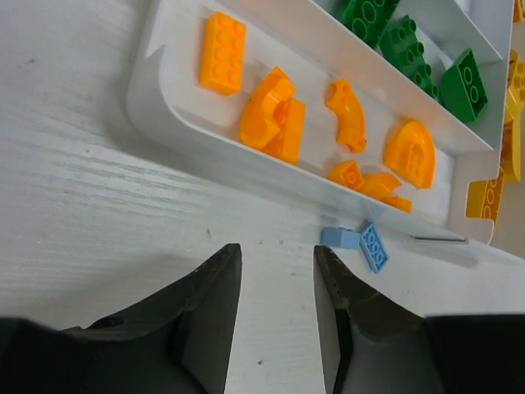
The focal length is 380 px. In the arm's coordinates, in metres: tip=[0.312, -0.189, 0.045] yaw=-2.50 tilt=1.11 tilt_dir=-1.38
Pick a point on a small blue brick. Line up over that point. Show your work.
Small blue brick: pixel (371, 245)
Spot straight below the gripper: (226, 249)
Error right in the picture ≈ 0.107 m
Error up in the picture ≈ -0.001 m
Picture right, in the arm's axes = (cos(yaw), sin(yaw)) = (cos(-2.50), sin(-2.50)) = (-0.801, -0.598)
Picture up, in the arm's axes = (-sin(yaw), cos(yaw)) = (0.598, -0.801)
Move = error right × picture right + error up × picture up = 0.107 × (-0.801, -0.598) + (-0.001) × (0.598, -0.801) = (-0.086, -0.063) m
Goal = tip + move = (0.312, -0.189) + (-0.086, -0.063) = (0.226, -0.252) m
Length of the move = √((-0.086)² + (-0.063)²) = 0.107 m
Lined up to begin with (within 0.02 m)? 0.107 ≥ 0.02, so no
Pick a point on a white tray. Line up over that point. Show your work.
White tray: pixel (293, 36)
Spot straight below the gripper: (226, 249)
Error right in the picture ≈ 0.031 m
Error up in the picture ≈ 0.110 m
Picture right, in the arm's axes = (cos(yaw), sin(yaw)) = (cos(-2.50), sin(-2.50)) = (-0.801, -0.598)
Picture up, in the arm's axes = (-sin(yaw), cos(yaw)) = (0.598, -0.801)
Move = error right × picture right + error up × picture up = 0.031 × (-0.801, -0.598) + 0.110 × (0.598, -0.801) = (0.041, -0.107) m
Goal = tip + move = (0.312, -0.189) + (0.041, -0.107) = (0.353, -0.296) m
Length of the move = √(0.041² + (-0.107)²) = 0.115 m
Lined up to begin with (within 0.02 m)? 0.115 ≥ 0.02, so no
